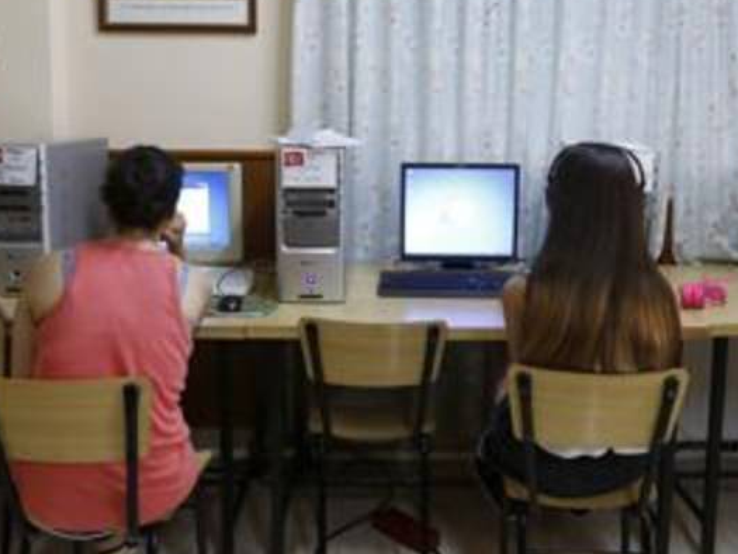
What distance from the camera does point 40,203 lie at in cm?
268

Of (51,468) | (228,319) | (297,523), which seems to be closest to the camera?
(51,468)

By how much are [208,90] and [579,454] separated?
1.80 metres

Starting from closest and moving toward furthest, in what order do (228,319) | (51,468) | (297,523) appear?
(51,468)
(228,319)
(297,523)

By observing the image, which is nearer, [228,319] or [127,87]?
[228,319]

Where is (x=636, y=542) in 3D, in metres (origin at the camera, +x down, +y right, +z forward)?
(0.79, 0.79, 2.97)

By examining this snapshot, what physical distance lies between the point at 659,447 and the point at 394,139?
1479 millimetres

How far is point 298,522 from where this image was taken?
10.00 ft

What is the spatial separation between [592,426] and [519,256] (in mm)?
1178

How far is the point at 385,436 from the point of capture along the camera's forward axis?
2.57m

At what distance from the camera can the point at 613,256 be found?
2151mm

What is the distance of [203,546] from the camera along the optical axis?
7.91ft

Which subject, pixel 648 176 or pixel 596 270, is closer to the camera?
pixel 596 270

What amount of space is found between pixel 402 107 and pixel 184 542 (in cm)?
156

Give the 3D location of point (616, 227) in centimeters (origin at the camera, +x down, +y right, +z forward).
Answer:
(-11, 54, 214)

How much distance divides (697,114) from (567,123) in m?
0.46

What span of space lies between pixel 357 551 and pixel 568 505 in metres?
0.80

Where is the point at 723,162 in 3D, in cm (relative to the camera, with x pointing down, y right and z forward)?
(-40, 123, 339)

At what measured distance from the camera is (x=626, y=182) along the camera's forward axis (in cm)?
212

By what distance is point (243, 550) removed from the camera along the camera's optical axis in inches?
112

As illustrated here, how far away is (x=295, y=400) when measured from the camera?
3394 millimetres

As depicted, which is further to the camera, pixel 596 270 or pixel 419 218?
pixel 419 218

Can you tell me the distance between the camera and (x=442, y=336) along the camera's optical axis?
2427 mm
